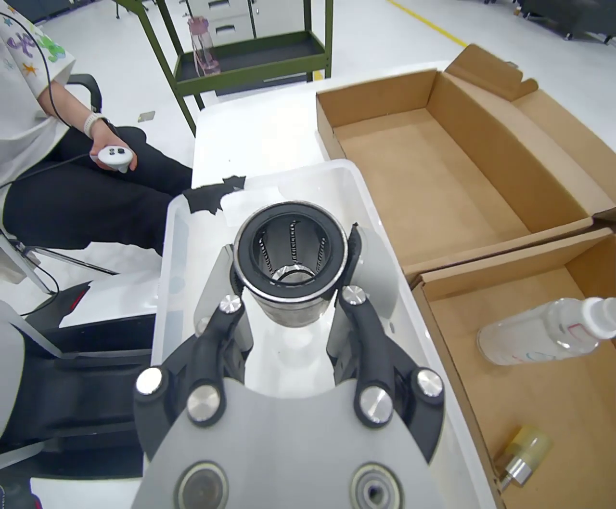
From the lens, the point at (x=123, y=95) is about 71in away.
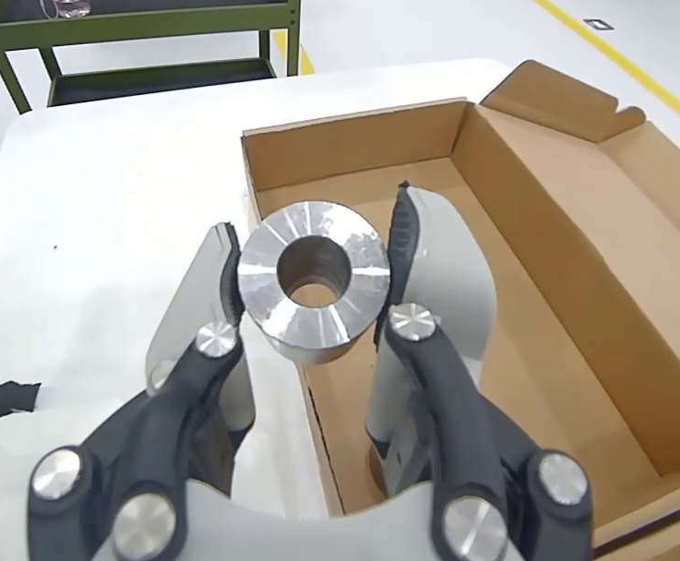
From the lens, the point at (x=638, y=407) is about 11in away.
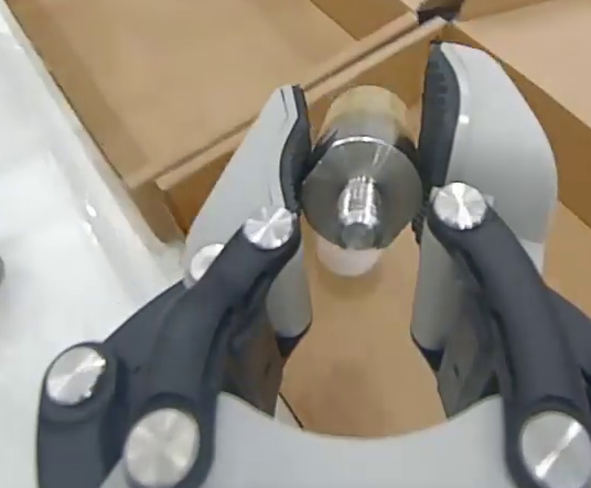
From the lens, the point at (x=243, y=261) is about 4in away.
